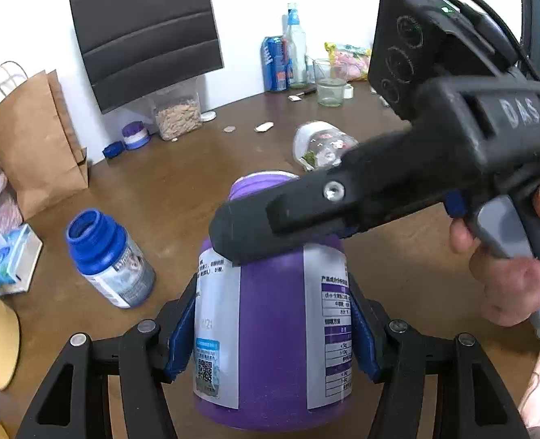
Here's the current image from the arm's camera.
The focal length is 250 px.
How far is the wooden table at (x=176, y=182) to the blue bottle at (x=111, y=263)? 0.21 meters
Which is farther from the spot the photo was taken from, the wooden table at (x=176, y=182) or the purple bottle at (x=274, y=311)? the wooden table
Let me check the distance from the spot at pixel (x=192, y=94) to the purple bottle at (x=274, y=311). 0.51 meters
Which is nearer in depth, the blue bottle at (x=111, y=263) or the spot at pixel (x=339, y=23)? the blue bottle at (x=111, y=263)
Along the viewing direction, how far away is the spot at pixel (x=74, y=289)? 0.24 meters
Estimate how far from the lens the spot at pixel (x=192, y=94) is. 0.46 meters
